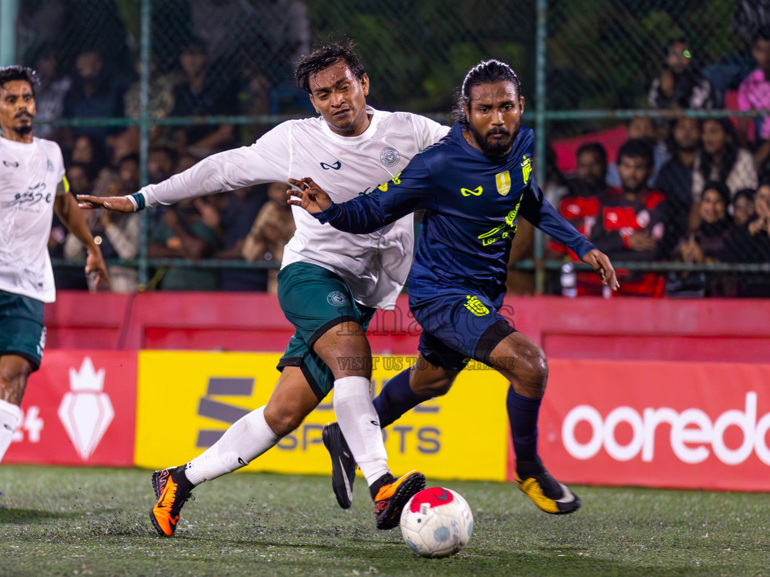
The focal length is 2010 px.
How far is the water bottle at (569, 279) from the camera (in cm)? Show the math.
Endpoints: (567, 261), (569, 297)
Actual span: about 24.9 cm
Apparent span = sqrt((569 - 567)^2 + (297 - 261)^2) = 36 px
Depth = focal length * actual span / apparent span = 2010 * 24.9 / 36 = 1390.2 cm
